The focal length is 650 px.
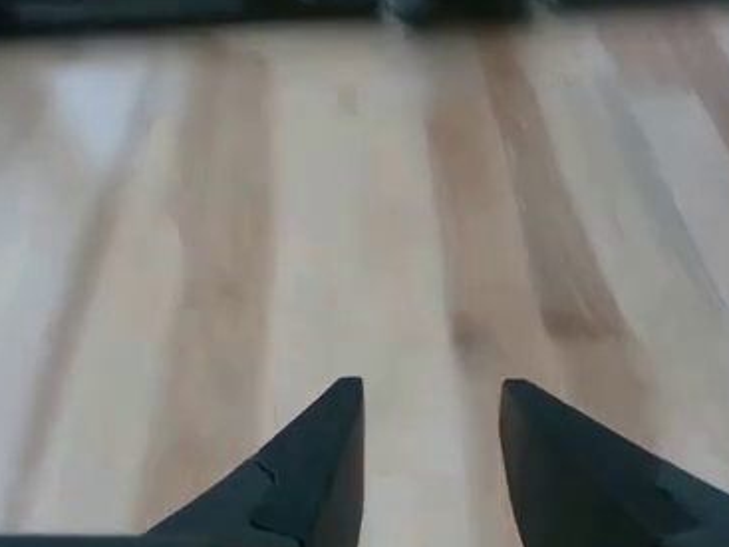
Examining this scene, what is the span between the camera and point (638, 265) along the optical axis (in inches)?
12.67

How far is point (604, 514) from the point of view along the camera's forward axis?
0.068 m

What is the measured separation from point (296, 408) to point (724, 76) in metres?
0.357

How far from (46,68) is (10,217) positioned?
0.512ft

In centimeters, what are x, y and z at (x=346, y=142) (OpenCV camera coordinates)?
(-1.1, -8.0, 39.6)

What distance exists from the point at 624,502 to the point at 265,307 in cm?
26.3

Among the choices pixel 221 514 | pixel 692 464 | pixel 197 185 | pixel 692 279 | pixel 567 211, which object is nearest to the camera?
pixel 221 514

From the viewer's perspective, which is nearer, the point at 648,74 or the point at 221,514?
the point at 221,514

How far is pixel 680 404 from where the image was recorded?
27.0cm

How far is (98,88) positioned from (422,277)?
27.7cm

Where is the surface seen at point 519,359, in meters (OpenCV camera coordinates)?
(0.070, 0.039, 0.289)

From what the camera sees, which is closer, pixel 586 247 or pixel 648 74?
pixel 586 247

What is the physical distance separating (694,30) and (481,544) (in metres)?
0.404

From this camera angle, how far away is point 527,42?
46.0cm

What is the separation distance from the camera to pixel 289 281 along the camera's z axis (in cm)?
32.6

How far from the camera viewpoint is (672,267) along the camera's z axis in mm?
320

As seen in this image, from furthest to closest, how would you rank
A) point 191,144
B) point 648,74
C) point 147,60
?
1. point 147,60
2. point 648,74
3. point 191,144

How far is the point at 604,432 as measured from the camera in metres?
0.082

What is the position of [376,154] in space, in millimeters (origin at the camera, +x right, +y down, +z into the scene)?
(7, -71, 388)

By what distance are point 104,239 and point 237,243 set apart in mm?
74

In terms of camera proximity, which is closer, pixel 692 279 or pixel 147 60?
pixel 692 279

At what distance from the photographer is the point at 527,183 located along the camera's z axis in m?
0.364

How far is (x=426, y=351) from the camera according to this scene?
295mm
